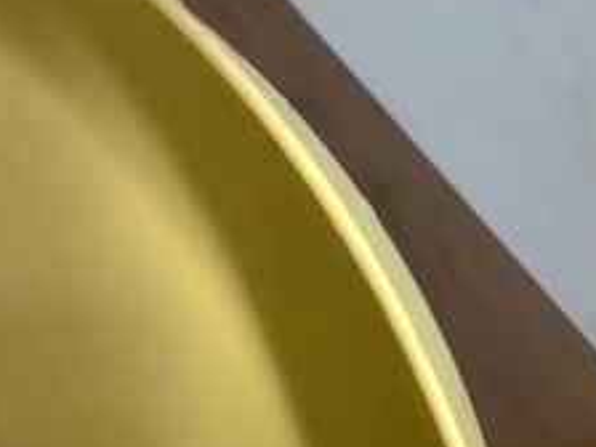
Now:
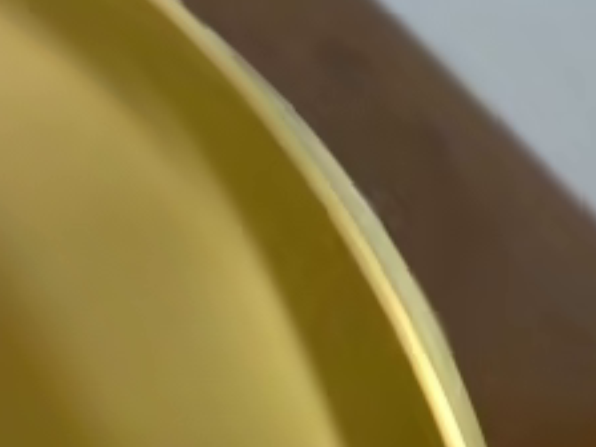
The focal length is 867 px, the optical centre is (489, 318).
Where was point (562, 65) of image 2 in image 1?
[509, 131]
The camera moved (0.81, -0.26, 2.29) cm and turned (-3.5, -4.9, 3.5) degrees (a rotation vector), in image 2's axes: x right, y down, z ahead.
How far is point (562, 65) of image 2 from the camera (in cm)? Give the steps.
Same point in image 1: (509, 131)
Lens distortion: small
With the camera's turn undone = (509, 131) rotated by (3.5, 4.9, -3.5) degrees = (571, 70)
Disparity in x = 571 - 562 = 9 px, too small to triangulate
Estimated depth: about 63.0 cm
